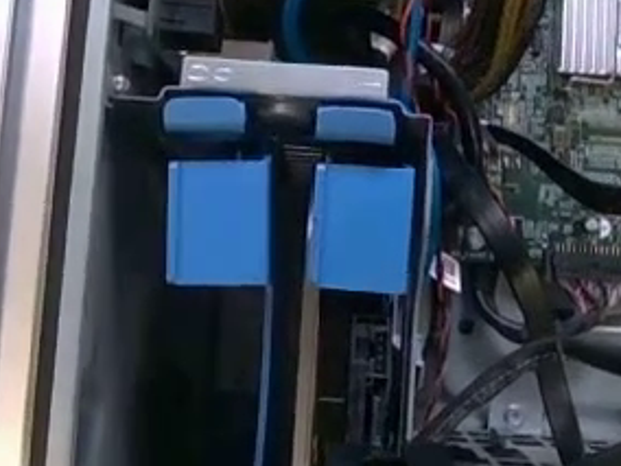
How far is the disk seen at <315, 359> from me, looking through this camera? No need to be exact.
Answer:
Roughly 18 centimetres from the viewpoint.
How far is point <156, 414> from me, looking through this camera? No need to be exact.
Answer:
Roughly 26 centimetres from the viewpoint.
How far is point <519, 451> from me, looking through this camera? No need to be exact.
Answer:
Roughly 28 centimetres from the viewpoint.
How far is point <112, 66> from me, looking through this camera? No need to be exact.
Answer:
Roughly 18 centimetres from the viewpoint.
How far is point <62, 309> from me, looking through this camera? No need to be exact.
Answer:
Roughly 17 centimetres from the viewpoint.
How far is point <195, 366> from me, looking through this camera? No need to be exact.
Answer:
Roughly 30 centimetres from the viewpoint.
